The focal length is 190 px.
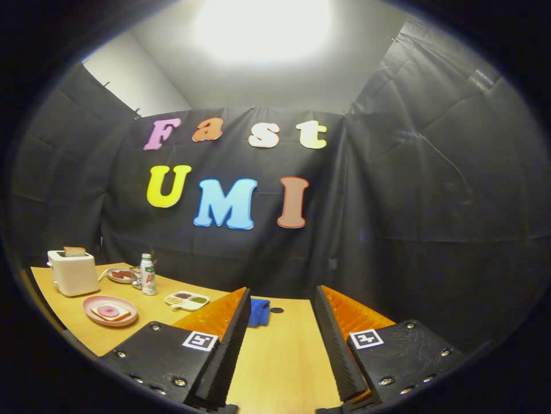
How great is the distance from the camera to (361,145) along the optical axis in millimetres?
640

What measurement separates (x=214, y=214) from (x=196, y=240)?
0.498 feet

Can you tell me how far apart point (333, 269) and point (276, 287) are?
0.244 m

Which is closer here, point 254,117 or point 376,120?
point 376,120

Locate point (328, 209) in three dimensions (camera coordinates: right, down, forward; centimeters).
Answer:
(20.2, 1.0, 69.8)

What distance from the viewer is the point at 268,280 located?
0.704 metres

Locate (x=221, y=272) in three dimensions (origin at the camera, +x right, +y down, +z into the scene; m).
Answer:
(-0.223, 0.303, 0.708)

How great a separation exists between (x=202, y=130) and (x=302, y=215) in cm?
67.9

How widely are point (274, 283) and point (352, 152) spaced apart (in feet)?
2.241

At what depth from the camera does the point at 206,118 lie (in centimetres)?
82.9

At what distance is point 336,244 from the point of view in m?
0.689

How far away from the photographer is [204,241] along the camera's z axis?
0.730m

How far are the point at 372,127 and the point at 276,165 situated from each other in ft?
1.382

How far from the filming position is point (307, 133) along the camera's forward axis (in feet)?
2.408

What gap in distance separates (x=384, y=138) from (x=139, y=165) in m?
1.187

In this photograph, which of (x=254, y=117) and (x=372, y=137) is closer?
(x=372, y=137)

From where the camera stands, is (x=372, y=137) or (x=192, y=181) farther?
(x=192, y=181)

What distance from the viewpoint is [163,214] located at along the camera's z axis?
2.510 feet

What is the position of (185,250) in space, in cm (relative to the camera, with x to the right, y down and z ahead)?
(-39.4, 21.0, 73.0)

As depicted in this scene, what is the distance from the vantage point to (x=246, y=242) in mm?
719

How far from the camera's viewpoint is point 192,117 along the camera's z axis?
84.1 centimetres
